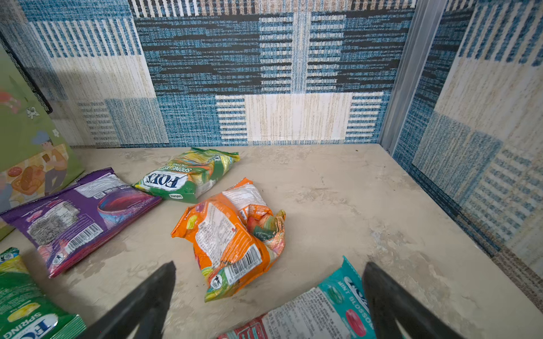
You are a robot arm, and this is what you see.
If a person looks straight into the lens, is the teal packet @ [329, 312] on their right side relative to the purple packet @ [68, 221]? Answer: no
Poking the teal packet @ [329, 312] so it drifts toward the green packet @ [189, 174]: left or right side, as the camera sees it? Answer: right
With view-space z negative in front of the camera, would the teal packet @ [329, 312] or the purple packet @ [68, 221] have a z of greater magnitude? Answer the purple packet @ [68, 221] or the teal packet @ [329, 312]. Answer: the purple packet
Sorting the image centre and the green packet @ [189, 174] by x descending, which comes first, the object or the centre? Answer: the centre
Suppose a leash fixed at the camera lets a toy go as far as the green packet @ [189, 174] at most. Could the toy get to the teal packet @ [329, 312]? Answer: yes
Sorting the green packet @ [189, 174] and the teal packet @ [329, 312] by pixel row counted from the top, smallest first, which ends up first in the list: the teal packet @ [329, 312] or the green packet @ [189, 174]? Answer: the green packet
